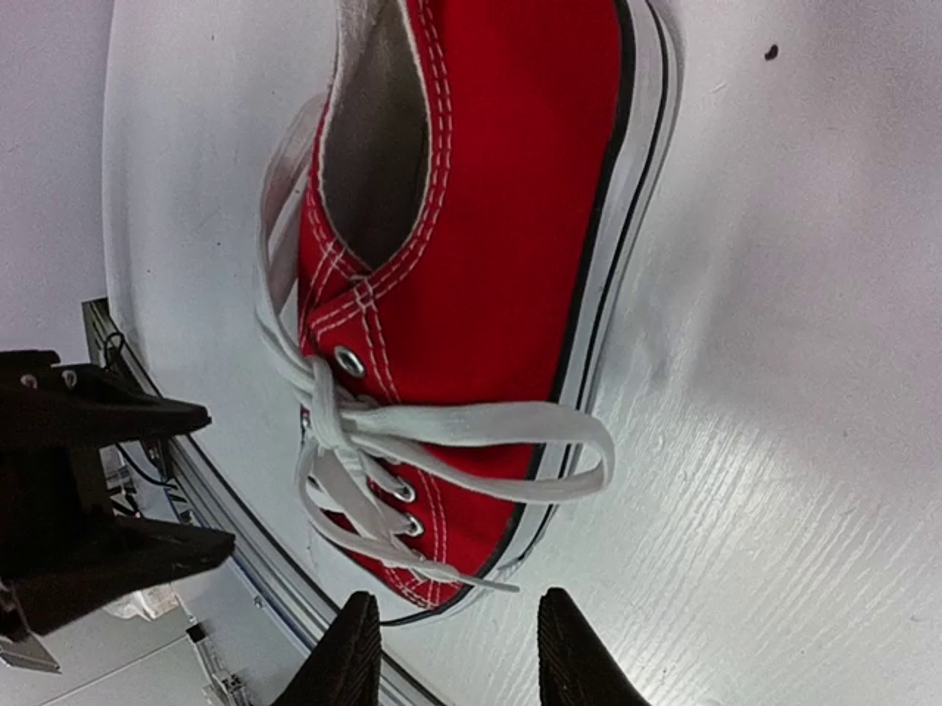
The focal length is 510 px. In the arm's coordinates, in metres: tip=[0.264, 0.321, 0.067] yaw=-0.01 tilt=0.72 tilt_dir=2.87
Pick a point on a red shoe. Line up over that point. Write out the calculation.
Red shoe: pixel (492, 143)
Where the gripper would land: (617, 471)
Gap right in the image ~ -0.013 m
Gap up in the image ~ 0.088 m
Image right, in the arm's axes = (cos(yaw), sin(yaw)) = (cos(-0.01), sin(-0.01)) = (1.000, -0.010)
Image up, in the arm's axes = (-sin(yaw), cos(yaw)) = (0.010, 1.000)
Move = gap right * image right + gap up * image up = -0.013 * (1.000, -0.010) + 0.088 * (0.010, 1.000) = (-0.012, 0.088) m
Goal = tip + move = (0.264, 0.321) + (-0.012, 0.088) = (0.252, 0.409) m
Distance to move = sqrt((-0.012)**2 + 0.088**2) = 0.089 m
Lined up already (within 0.02 m)? 0.089 >= 0.02, so no
